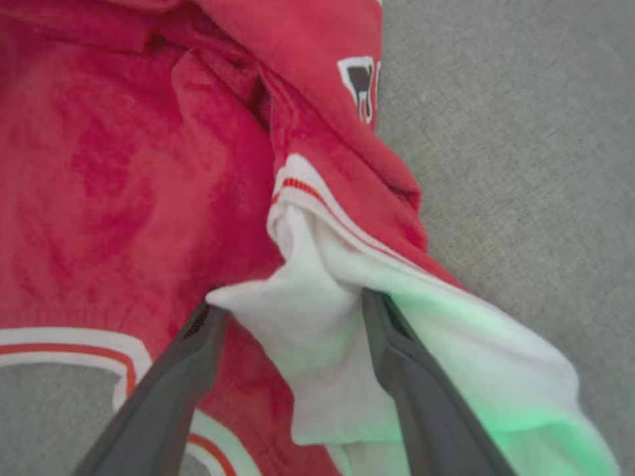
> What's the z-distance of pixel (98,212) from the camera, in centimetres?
11.5 cm
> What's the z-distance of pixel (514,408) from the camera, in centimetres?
9.8 cm
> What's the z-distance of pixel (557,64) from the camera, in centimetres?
16.3 cm
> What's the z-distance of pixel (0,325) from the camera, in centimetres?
10.8 cm
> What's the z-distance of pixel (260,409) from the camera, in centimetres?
11.3 cm
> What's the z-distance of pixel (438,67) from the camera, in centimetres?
14.9 cm
